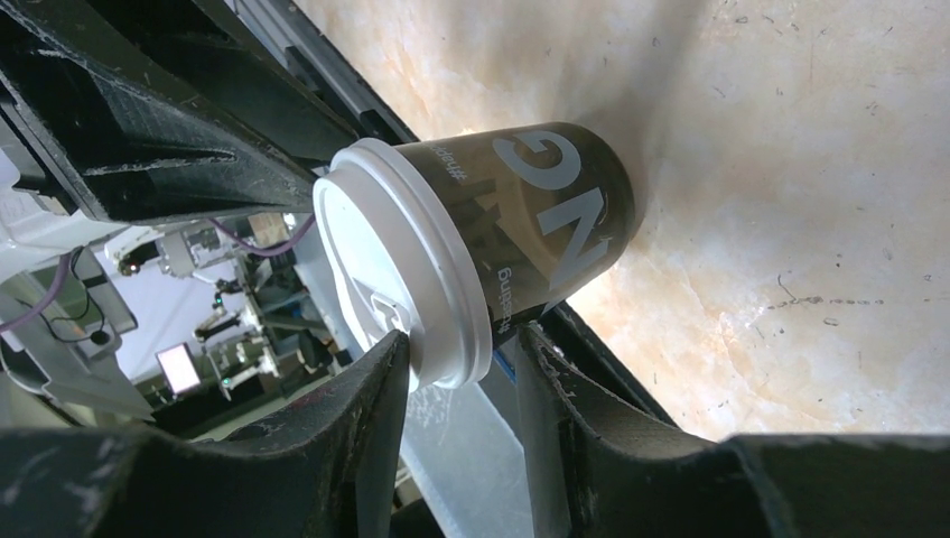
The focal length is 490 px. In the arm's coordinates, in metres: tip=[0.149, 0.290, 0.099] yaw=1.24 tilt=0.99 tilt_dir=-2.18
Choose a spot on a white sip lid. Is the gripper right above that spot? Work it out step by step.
White sip lid: at (397, 252)
Where the gripper would land: (547, 299)
Offset right in the picture: about -0.010 m
Offset up in the picture: about 0.032 m
Picture right, in the arm's axes = (cos(yaw), sin(yaw)) = (cos(1.24), sin(1.24)) = (0.325, 0.946)
Picture up, in the arm's axes = (-sin(yaw), cos(yaw)) = (-0.946, 0.325)
Move = offset right * picture right + offset up * picture up = -0.010 * (0.325, 0.946) + 0.032 * (-0.946, 0.325) = (-0.034, 0.001) m
New position = tip + move = (0.149, 0.290) + (-0.034, 0.001) = (0.115, 0.291) m
Length of the move = sqrt((-0.034)^2 + 0.001^2) = 0.034 m
Lined up (within 0.02 m)? 0.034 >= 0.02, so no
